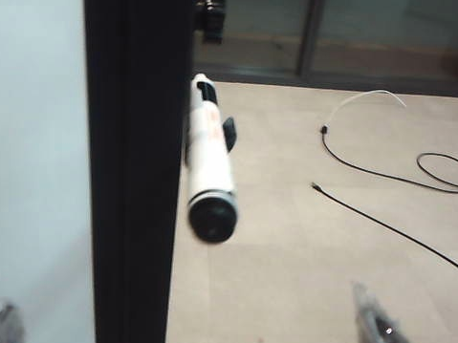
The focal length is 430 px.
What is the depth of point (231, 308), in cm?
111.2
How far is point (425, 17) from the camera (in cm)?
230.0
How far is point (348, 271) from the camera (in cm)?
126.3
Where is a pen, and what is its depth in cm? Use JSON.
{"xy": [208, 159], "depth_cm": 15.4}
